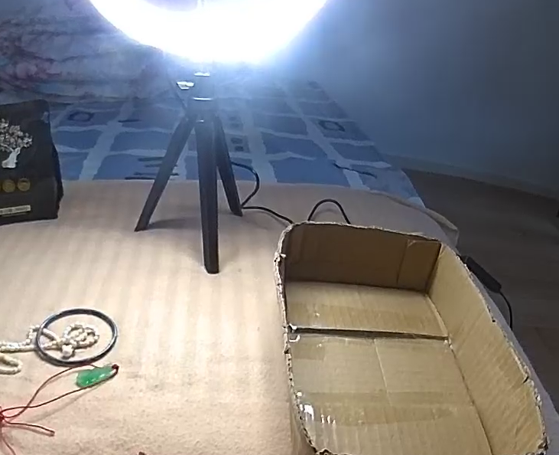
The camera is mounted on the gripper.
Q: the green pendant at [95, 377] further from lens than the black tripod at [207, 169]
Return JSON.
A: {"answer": false}
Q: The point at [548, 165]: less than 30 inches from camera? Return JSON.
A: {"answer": false}
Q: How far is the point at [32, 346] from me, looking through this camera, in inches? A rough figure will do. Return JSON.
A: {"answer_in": 14}
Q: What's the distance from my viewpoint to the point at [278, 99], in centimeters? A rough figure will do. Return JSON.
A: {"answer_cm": 129}
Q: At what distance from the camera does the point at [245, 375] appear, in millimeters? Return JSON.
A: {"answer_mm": 349}
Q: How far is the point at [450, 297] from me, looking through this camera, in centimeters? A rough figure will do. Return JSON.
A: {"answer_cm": 43}
